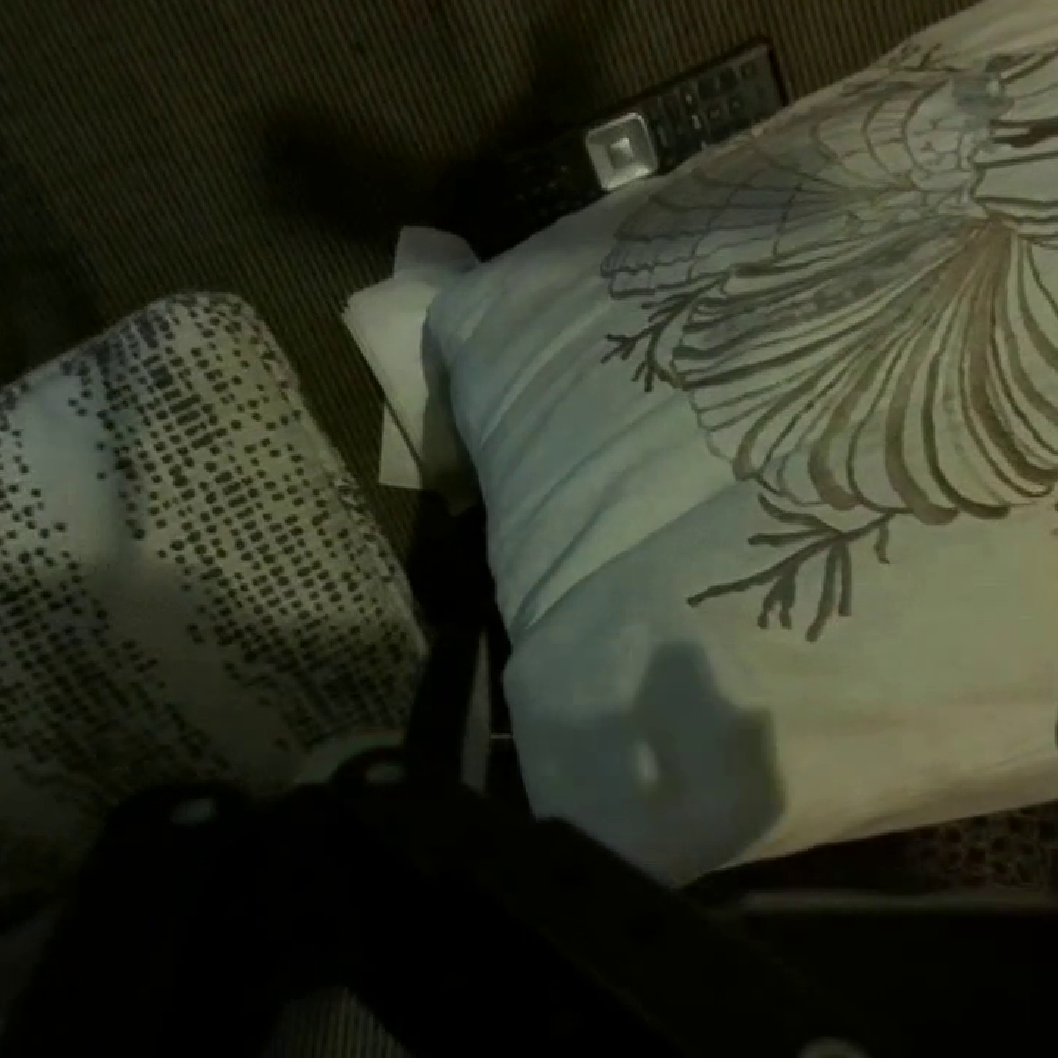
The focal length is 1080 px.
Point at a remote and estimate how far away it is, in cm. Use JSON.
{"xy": [686, 115], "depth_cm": 60.9}
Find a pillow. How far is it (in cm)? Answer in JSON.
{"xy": [74, 614], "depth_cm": 54.4}
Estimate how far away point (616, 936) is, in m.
0.083
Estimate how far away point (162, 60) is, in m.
0.590
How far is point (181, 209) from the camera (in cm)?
61.9
